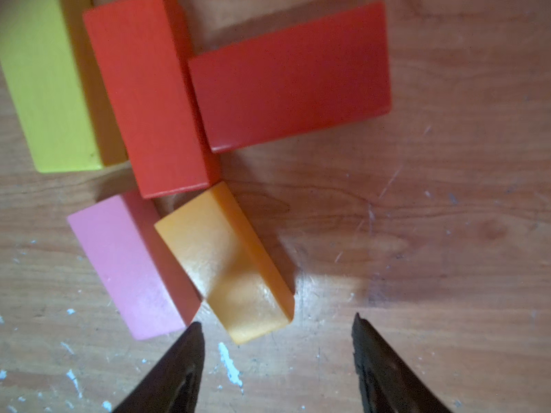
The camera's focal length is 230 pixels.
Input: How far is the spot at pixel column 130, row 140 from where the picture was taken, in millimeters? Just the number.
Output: 90
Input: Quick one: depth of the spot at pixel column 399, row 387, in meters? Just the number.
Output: 0.063
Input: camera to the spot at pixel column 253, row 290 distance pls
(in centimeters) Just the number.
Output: 10.0
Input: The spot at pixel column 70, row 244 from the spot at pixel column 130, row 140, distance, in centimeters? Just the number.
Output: 7.6
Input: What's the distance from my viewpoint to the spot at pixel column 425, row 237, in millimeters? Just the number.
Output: 98
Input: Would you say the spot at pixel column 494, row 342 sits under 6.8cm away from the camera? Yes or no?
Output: No
